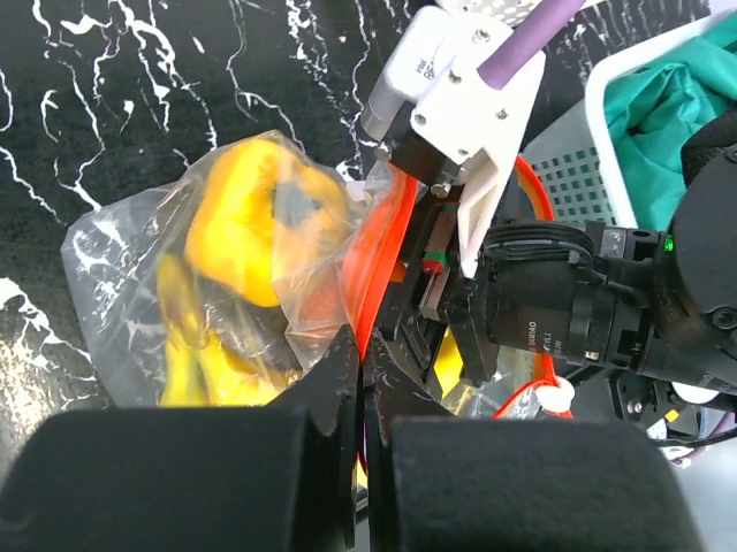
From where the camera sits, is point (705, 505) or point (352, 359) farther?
point (705, 505)

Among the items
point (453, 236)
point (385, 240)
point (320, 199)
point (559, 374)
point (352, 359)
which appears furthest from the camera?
point (559, 374)

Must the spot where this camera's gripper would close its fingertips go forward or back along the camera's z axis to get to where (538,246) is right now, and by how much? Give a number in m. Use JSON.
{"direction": "forward", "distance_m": 0.019}

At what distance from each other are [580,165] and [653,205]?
0.056 metres

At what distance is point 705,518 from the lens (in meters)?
0.513

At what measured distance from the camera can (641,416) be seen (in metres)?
0.452

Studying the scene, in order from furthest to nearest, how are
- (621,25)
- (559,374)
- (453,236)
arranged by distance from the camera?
1. (621,25)
2. (559,374)
3. (453,236)

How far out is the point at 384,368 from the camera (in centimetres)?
10.9

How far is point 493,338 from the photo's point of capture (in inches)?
7.30

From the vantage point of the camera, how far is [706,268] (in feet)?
0.435

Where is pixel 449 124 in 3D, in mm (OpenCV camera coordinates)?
(21, -42, 120)

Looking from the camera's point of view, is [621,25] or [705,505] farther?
[705,505]

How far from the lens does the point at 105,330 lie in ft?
0.807

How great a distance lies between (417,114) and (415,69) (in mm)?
13

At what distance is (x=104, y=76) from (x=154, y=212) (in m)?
0.081

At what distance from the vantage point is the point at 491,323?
18.1 cm

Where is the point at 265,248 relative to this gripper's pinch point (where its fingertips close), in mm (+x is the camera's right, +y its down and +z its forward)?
(-43, -33, 43)

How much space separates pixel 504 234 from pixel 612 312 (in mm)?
48

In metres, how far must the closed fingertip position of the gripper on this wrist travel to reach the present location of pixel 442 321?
0.033

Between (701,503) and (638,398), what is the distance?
0.187 meters

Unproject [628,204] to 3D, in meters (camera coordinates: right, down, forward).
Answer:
(0.173, -0.051, 0.298)

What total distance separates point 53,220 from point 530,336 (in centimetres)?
24.6

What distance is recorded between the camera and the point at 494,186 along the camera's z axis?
0.445ft

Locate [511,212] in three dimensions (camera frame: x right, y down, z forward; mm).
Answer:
(60, -29, 190)

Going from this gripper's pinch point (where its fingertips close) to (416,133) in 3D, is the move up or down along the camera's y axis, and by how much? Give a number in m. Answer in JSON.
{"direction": "up", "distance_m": 0.060}

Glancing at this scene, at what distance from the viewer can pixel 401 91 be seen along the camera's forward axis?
118mm

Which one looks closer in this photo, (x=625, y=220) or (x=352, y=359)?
(x=352, y=359)
